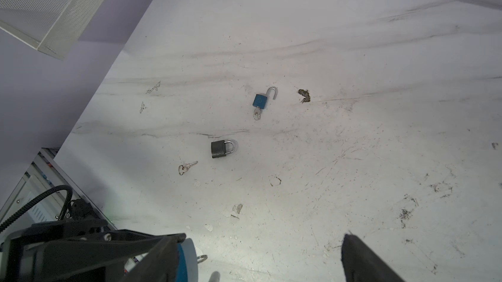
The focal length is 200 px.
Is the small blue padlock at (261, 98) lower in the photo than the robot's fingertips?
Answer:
no
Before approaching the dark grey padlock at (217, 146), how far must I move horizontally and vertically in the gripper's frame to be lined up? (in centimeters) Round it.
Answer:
8 centimeters left, 12 centimeters down
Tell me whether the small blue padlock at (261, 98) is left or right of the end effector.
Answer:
right
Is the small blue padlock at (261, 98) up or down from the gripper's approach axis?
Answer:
down
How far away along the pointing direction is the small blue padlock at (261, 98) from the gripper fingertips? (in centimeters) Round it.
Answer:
34 centimeters
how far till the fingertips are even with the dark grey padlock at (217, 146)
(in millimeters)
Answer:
296 millimeters
